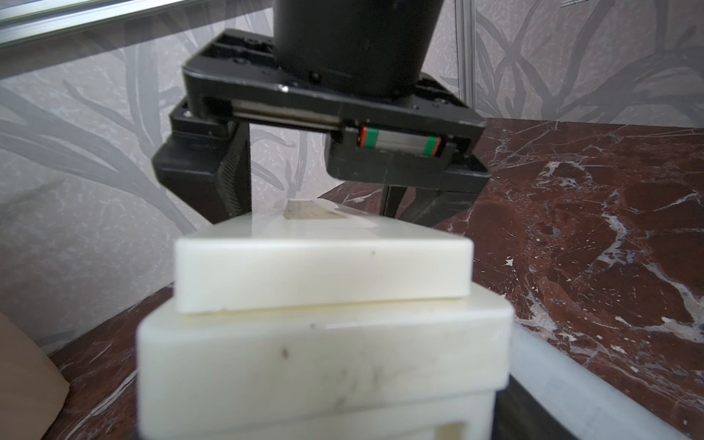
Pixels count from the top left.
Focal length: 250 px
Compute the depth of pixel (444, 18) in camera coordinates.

Close to 658 millimeters.

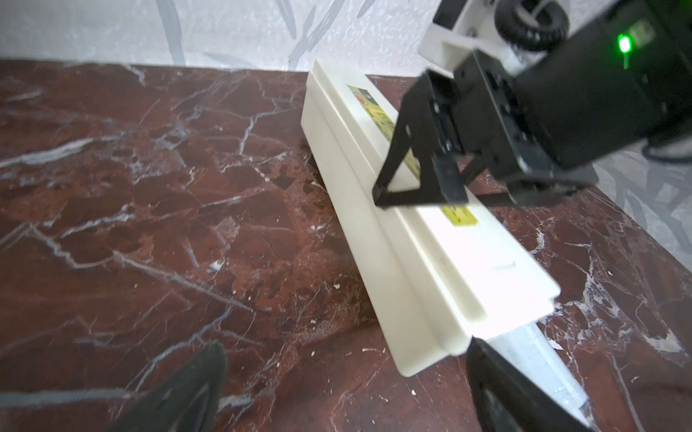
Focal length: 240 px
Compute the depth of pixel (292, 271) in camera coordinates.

Close to 259 millimeters.

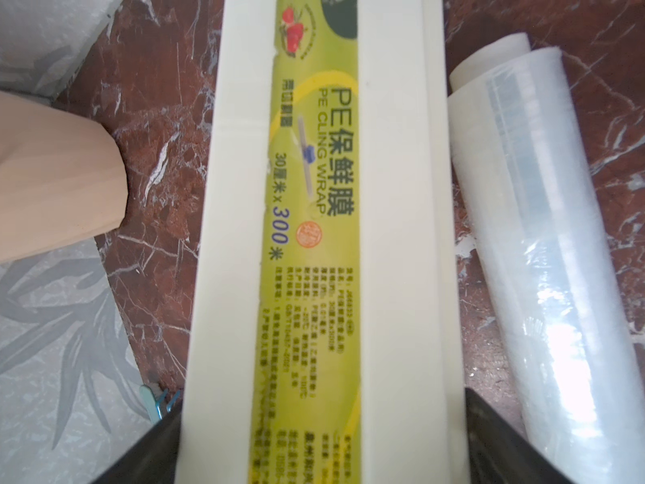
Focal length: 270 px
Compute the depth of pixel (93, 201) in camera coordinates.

Close to 354 millimeters.

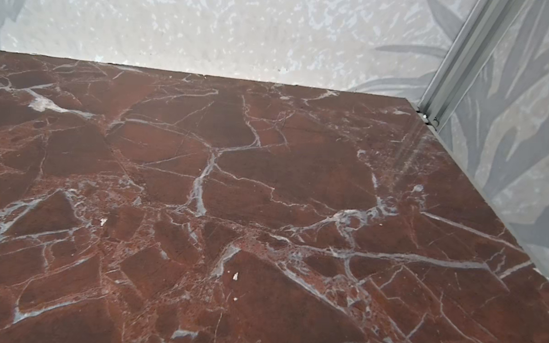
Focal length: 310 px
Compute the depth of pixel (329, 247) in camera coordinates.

Close to 238 millimeters.

